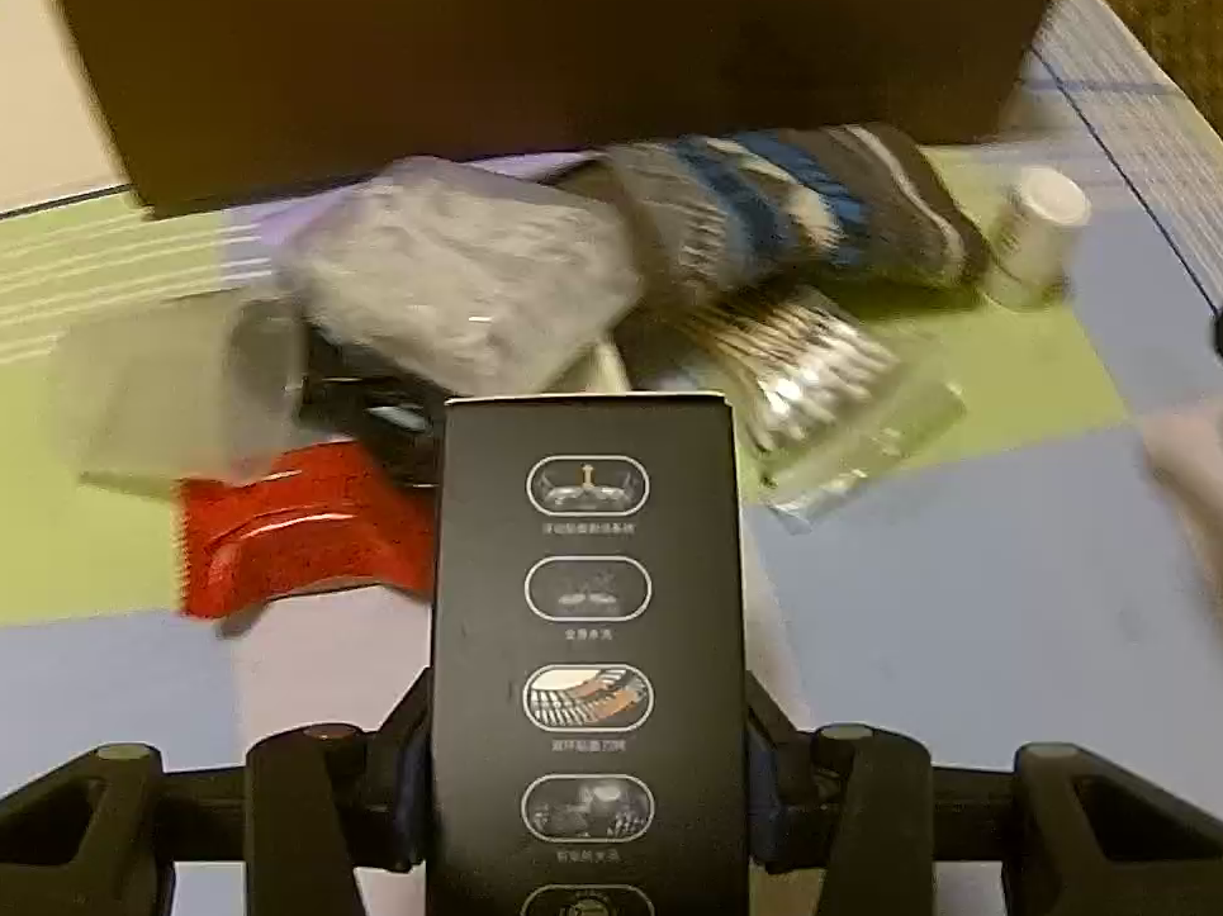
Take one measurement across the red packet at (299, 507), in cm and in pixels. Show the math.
Physical size: about 3.7 cm
Opposite edges: (293, 451), (308, 591)
Apparent size = sqrt((308 - 293)^2 + (591 - 451)^2) = 141 px
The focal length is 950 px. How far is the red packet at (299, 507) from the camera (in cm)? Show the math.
Distance from the camera = focal length * physical size / apparent size = 950 * 3.7 / 141 = 24.9 cm
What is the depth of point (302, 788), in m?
0.087
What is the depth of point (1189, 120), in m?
0.386
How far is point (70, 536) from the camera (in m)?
0.251
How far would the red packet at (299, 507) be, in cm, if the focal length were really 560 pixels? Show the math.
Distance from the camera = focal length * physical size / apparent size = 560 * 3.7 / 141 = 14.7 cm
